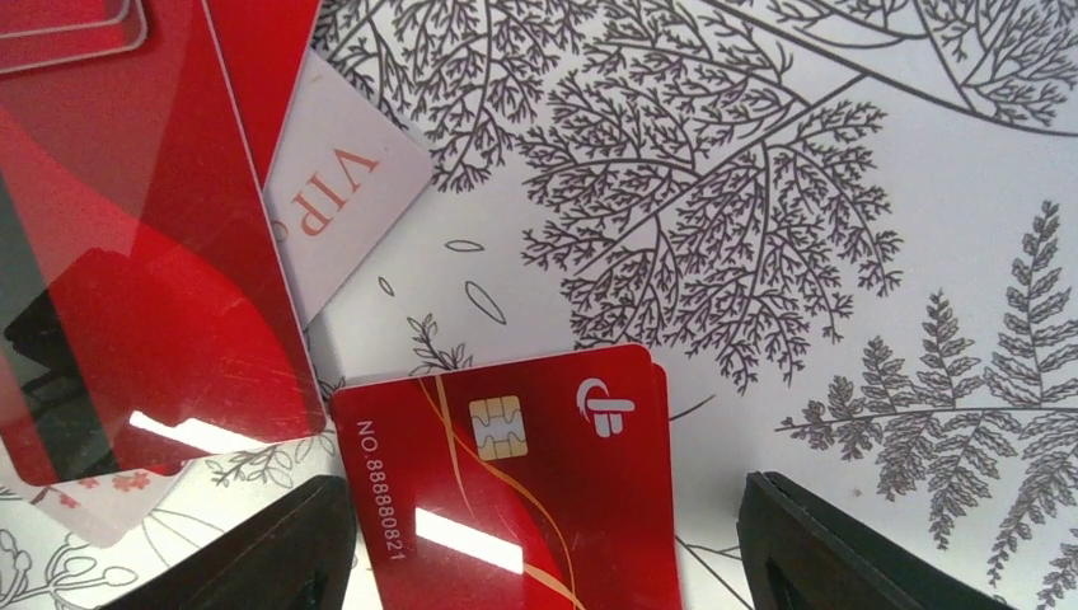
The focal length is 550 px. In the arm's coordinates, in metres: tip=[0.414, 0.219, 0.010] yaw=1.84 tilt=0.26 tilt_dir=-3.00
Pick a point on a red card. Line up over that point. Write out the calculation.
Red card: at (506, 456)
Where the gripper would land: (552, 503)
Gap right in the picture ≈ -0.008 m
Gap up in the picture ≈ 0.009 m
Picture right, in the arm's axes = (cos(yaw), sin(yaw)) = (cos(1.84), sin(1.84)) = (-0.266, 0.964)
Picture up, in the arm's axes = (-sin(yaw), cos(yaw)) = (-0.964, -0.266)
Move = gap right * picture right + gap up * picture up = -0.008 * (-0.266, 0.964) + 0.009 * (-0.964, -0.266) = (-0.007, -0.010) m
Target = tip + move = (0.414, 0.219) + (-0.007, -0.010) = (0.407, 0.209) m
Length of the move = sqrt((-0.007)^2 + (-0.010)^2) = 0.012 m
Already lined up (within 0.02 m)? 0.012 < 0.02, so yes
